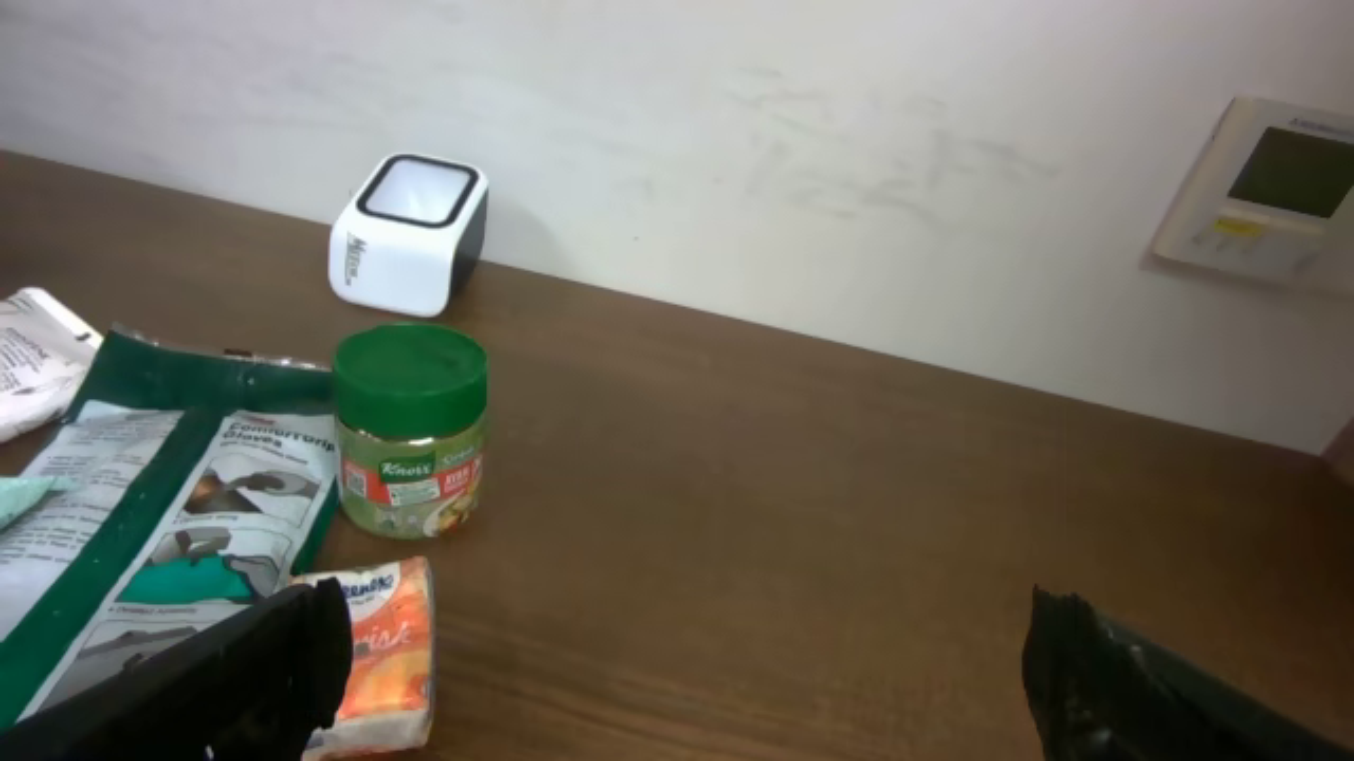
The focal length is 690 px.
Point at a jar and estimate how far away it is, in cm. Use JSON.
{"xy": [411, 368], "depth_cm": 30.2}
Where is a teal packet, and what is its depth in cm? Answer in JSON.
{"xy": [191, 453], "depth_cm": 32.2}
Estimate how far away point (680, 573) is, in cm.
34.2
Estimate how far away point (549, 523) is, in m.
0.355
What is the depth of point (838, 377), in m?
0.573
